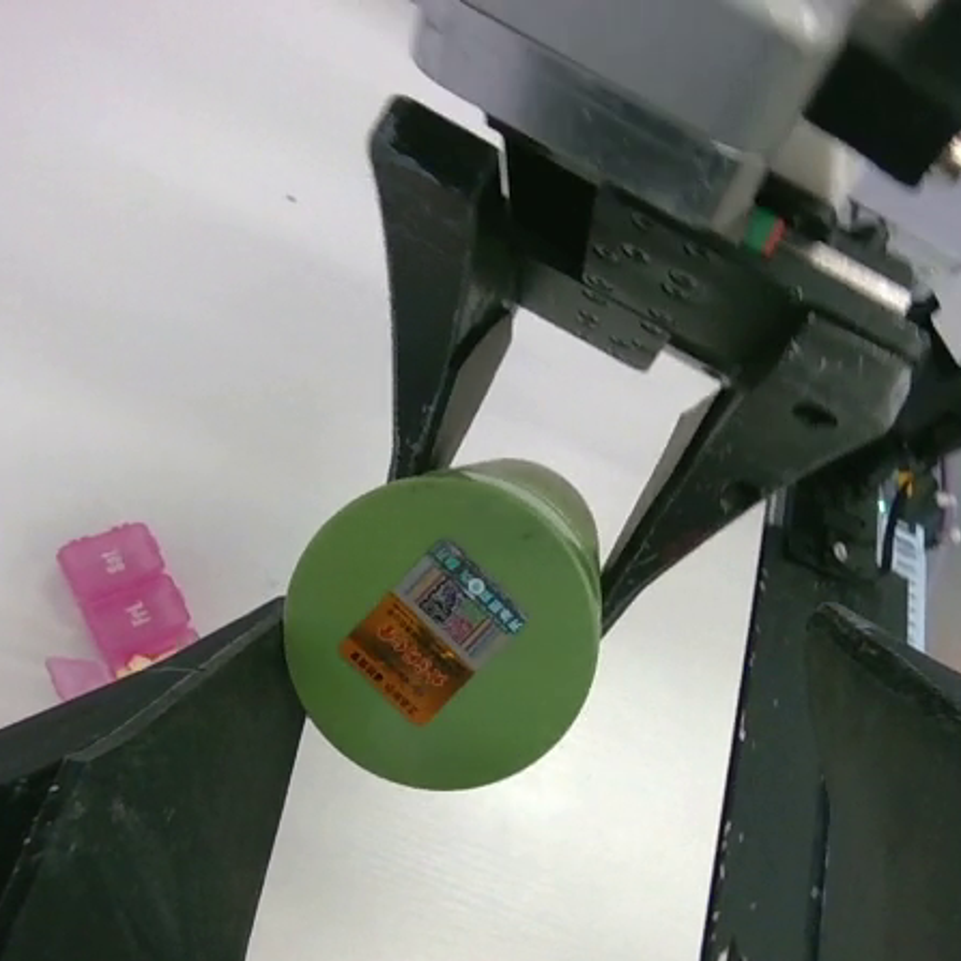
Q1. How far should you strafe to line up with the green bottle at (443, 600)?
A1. About 1.7 cm left, I think.

